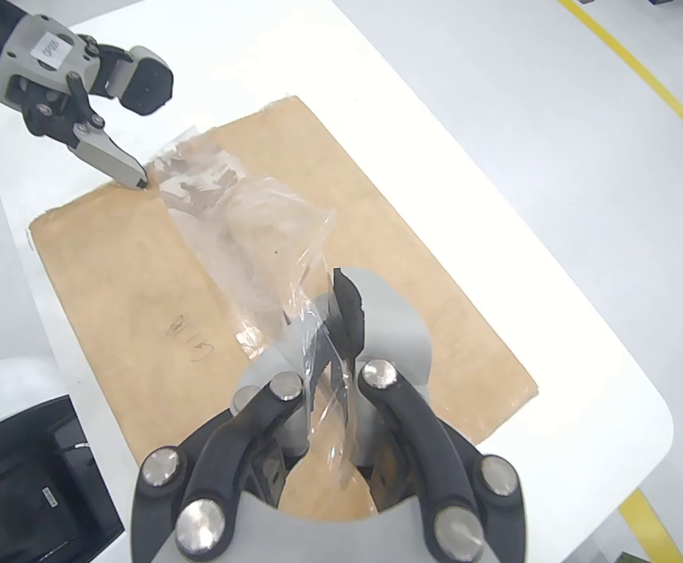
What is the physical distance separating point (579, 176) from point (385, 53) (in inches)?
37.49

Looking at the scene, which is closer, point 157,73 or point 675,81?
point 157,73

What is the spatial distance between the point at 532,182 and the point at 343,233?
1318mm

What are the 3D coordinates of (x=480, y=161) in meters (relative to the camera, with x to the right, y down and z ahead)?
(0.529, -0.462, 1.316)

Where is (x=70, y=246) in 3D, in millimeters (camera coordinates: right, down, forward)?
(-202, -27, 248)

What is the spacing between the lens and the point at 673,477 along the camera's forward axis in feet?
3.239

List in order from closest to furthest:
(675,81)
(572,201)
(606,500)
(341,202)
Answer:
(341,202) < (606,500) < (572,201) < (675,81)

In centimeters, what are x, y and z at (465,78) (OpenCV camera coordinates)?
(52.7, -87.2, 145.8)

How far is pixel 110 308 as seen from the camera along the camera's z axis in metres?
0.232

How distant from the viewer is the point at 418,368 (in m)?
0.092

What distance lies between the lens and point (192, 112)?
50.2 centimetres

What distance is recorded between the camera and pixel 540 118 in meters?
1.427

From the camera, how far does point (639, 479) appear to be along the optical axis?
37.4cm

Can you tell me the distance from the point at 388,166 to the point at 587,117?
1.500 meters

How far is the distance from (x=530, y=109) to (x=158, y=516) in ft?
5.859

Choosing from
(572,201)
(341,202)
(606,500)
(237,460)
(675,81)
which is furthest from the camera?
(675,81)

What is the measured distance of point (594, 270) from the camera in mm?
1209

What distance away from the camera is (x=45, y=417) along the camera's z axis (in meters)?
0.618

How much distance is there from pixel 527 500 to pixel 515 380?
227 mm

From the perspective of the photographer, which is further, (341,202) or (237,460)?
(341,202)

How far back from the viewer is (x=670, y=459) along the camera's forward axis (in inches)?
39.62

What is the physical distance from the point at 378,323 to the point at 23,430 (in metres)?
0.843

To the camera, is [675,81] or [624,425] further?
[675,81]
